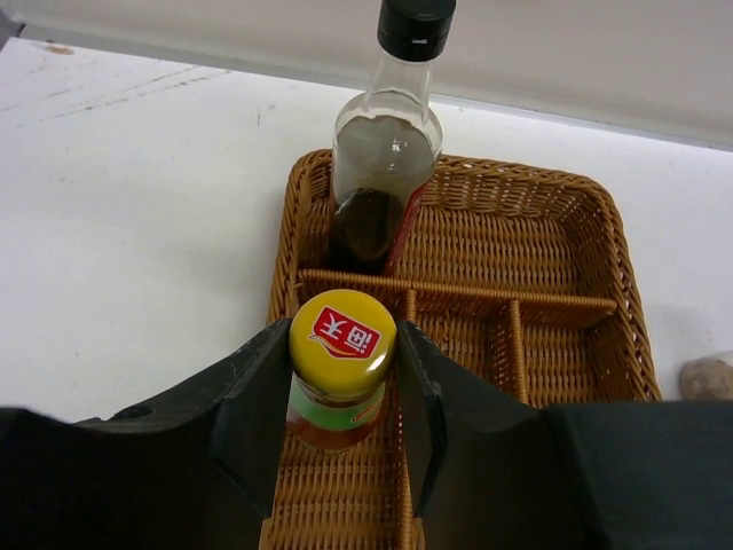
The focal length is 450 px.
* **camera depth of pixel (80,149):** 44.0 cm
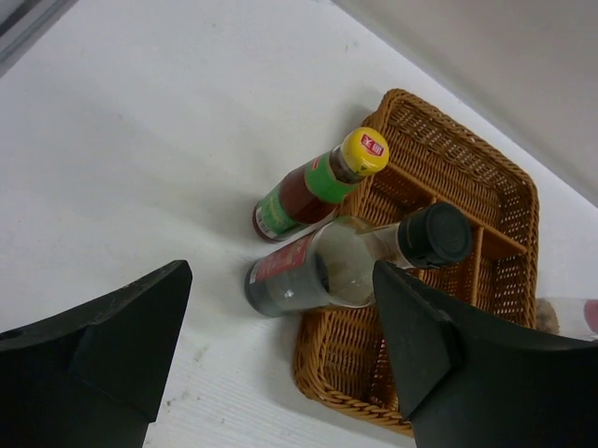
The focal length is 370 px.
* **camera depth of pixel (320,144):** 47.1 cm
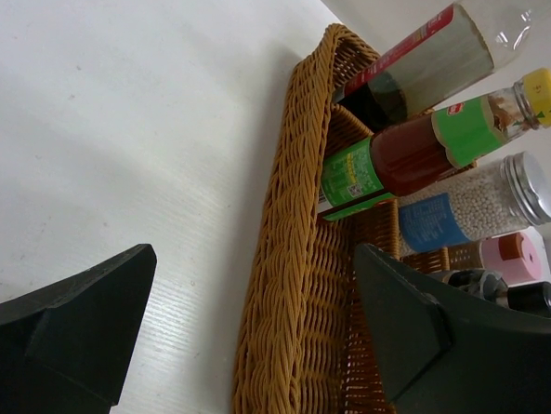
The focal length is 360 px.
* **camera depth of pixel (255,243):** 28.6 cm
